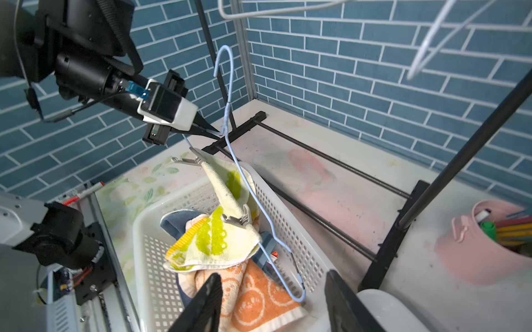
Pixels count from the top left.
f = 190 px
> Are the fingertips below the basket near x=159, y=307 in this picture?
no
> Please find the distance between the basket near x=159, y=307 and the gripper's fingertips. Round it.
roughly 0.31 meters
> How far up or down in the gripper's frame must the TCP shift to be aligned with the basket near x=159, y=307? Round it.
down 0.23 meters
